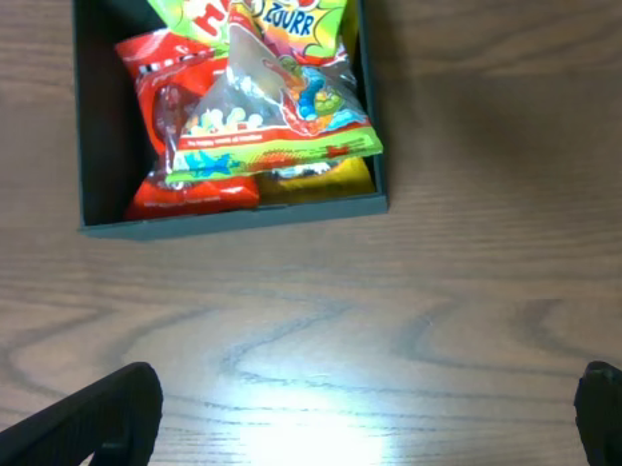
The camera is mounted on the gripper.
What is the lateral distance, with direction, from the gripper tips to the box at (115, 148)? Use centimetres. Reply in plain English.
To line the gripper up with the box at (115, 148), it needs to move 18.6cm left.

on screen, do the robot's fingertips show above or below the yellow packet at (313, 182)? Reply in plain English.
The robot's fingertips appear below the yellow packet at (313, 182) in the image.

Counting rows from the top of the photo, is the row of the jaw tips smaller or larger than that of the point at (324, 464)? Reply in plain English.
The row number is smaller for the jaw tips.

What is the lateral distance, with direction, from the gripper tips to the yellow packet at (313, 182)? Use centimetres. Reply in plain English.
To line the gripper up with the yellow packet at (313, 182), it needs to move 3.8cm left.

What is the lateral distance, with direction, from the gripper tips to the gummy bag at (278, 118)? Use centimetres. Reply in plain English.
To line the gripper up with the gummy bag at (278, 118), it needs to move 5.2cm left.

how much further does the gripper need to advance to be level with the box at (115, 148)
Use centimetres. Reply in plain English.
For the fingertips to be even with the box at (115, 148), the arm must advance 24.5cm.

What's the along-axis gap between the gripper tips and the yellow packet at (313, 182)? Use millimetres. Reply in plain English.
The fingertips would come level with the yellow packet at (313, 182) after a forward move of 228mm.

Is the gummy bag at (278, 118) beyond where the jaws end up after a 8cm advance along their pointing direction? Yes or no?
yes

